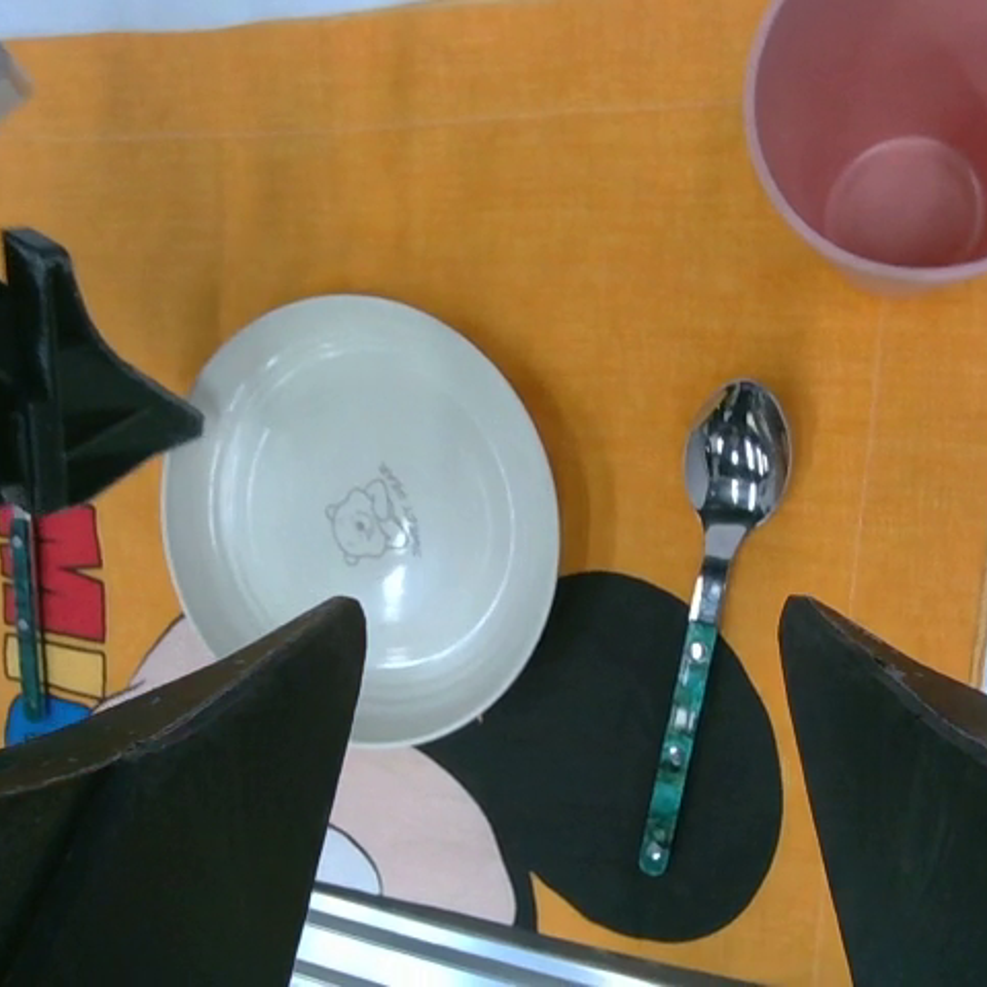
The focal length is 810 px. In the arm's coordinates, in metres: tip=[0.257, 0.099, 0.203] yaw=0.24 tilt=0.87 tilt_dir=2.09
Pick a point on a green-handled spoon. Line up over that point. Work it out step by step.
Green-handled spoon: pixel (712, 597)
Going straight down, the gripper lands at: (709, 533)
Offset right in the picture: about 0.000 m
Offset up in the picture: about -0.026 m
Picture right, in the arm's axes = (cos(yaw), sin(yaw)) = (cos(0.24), sin(0.24)) = (0.971, 0.238)
Picture up, in the arm's axes = (-sin(yaw), cos(yaw)) = (-0.238, 0.971)
Move = offset right * picture right + offset up * picture up = 0.000 * (0.971, 0.238) + (-0.026) * (-0.238, 0.971) = (0.006, -0.025) m
Target = tip + move = (0.257, 0.099) + (0.006, -0.025) = (0.263, 0.074) m
Distance to move = sqrt(0.006^2 + (-0.025)^2) = 0.026 m
Lined up to begin with (within 0.02 m)? 0.026 >= 0.02, so no
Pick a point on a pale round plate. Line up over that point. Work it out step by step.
Pale round plate: pixel (360, 517)
Going straight down, the gripper lands at: (709, 533)
Offset right in the picture: about -0.163 m
Offset up in the picture: about 0.001 m
Picture right, in the arm's axes = (cos(yaw), sin(yaw)) = (cos(0.24), sin(0.24)) = (0.971, 0.238)
Picture up, in the arm's axes = (-sin(yaw), cos(yaw)) = (-0.238, 0.971)
Move = offset right * picture right + offset up * picture up = -0.163 * (0.971, 0.238) + 0.001 * (-0.238, 0.971) = (-0.159, -0.038) m
Target = tip + move = (0.257, 0.099) + (-0.159, -0.038) = (0.098, 0.061) m
Distance to move = sqrt((-0.159)^2 + (-0.038)^2) = 0.163 m
Lined up to begin with (within 0.02 m)? 0.163 >= 0.02, so no
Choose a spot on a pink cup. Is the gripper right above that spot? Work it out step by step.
Pink cup: pixel (955, 128)
Going straight down, the gripper lands at: (709, 533)
Offset right in the picture: about 0.084 m
Offset up in the picture: about 0.146 m
Picture right, in the arm's axes = (cos(yaw), sin(yaw)) = (cos(0.24), sin(0.24)) = (0.971, 0.238)
Picture up, in the arm's axes = (-sin(yaw), cos(yaw)) = (-0.238, 0.971)
Move = offset right * picture right + offset up * picture up = 0.084 * (0.971, 0.238) + 0.146 * (-0.238, 0.971) = (0.047, 0.162) m
Target = tip + move = (0.257, 0.099) + (0.047, 0.162) = (0.304, 0.261) m
Distance to move = sqrt(0.047^2 + 0.162^2) = 0.169 m
Lined up (within 0.02 m)? 0.169 >= 0.02, so no
